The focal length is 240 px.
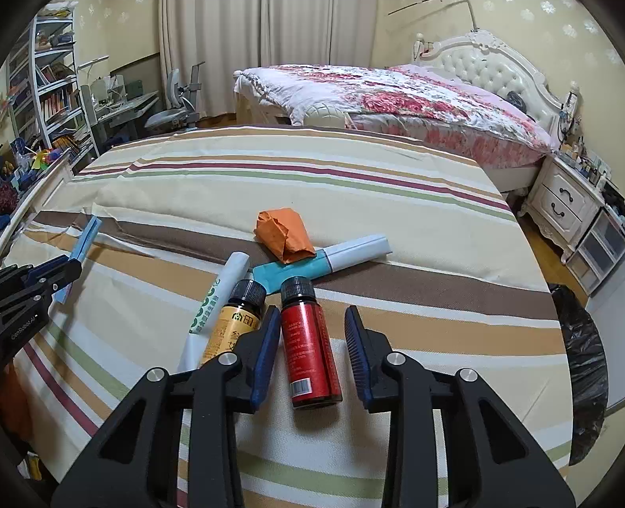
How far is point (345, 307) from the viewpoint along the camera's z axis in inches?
5.78

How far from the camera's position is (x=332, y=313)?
0.14 meters

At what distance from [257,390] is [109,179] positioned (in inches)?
16.01

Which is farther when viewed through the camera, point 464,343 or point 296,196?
point 296,196

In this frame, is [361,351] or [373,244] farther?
[373,244]

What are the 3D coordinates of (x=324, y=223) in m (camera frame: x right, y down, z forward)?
(0.010, -0.025, 0.198)

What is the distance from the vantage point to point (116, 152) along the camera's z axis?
37.0 centimetres

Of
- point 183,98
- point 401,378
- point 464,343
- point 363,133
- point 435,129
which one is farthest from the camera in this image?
point 183,98

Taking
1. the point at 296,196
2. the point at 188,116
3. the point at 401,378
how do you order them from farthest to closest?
the point at 188,116
the point at 296,196
the point at 401,378

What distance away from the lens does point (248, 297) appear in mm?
131

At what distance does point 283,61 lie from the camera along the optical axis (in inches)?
82.28

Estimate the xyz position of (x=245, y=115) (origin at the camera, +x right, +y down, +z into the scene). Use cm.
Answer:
(-53.4, -109.5, 166.1)

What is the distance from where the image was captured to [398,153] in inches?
11.73

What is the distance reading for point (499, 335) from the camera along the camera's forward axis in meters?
0.12

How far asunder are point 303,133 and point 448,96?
120.5cm

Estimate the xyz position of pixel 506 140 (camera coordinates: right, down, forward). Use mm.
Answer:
(856, -501, 734)

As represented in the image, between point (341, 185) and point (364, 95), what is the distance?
47.8 centimetres

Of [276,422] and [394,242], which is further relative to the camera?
[394,242]

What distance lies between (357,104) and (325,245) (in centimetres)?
51.2

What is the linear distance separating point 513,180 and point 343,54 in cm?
247.9

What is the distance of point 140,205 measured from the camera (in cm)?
22.2

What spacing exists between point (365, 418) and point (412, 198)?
200 mm

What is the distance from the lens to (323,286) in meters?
0.16
